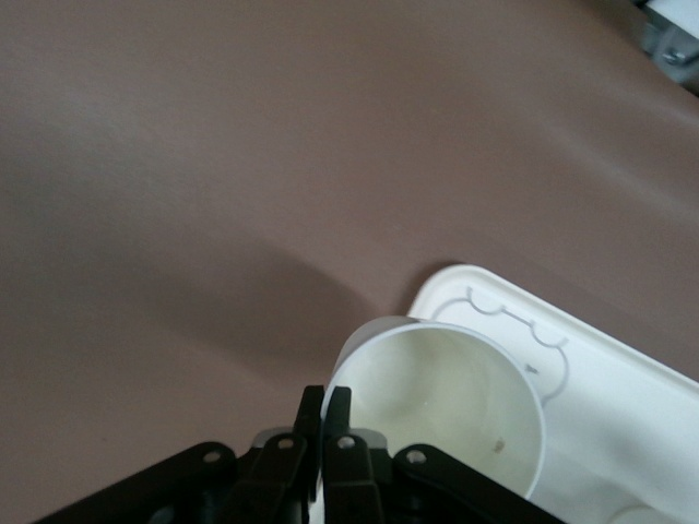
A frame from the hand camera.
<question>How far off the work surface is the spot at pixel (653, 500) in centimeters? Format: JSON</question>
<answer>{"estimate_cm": 0.0}</answer>
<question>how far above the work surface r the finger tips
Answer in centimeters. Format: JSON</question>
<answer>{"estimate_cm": 11.1}</answer>
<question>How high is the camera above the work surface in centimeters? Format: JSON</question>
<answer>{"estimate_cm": 27.6}</answer>
